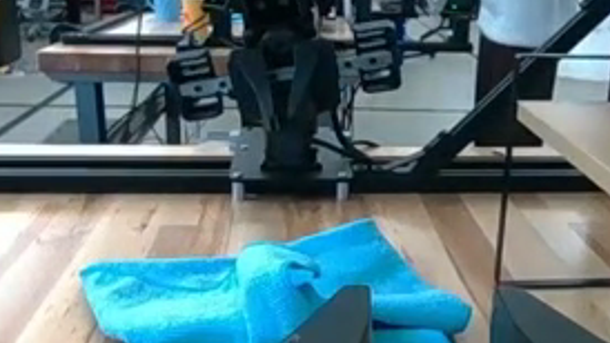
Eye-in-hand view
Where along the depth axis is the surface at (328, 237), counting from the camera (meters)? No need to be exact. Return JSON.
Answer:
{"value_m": 0.58}
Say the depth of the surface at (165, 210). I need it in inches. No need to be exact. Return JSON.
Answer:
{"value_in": 29}
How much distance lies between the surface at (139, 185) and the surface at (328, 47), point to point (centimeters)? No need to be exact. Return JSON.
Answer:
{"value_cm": 29}
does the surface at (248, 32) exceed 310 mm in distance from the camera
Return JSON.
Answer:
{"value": true}
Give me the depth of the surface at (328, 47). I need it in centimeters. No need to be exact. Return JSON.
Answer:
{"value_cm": 60}
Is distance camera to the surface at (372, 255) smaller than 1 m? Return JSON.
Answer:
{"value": true}
